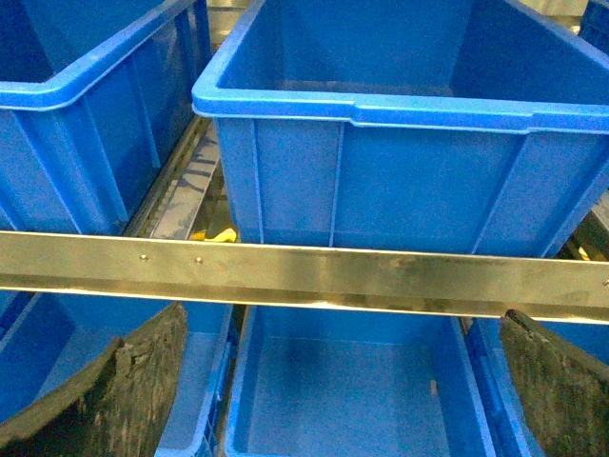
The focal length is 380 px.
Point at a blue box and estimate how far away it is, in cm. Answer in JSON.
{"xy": [330, 383], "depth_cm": 84.3}
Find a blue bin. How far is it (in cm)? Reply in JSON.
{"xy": [98, 75], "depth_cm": 32.1}
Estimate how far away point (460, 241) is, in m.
0.371
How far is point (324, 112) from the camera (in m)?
0.269
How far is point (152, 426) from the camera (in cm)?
8.5
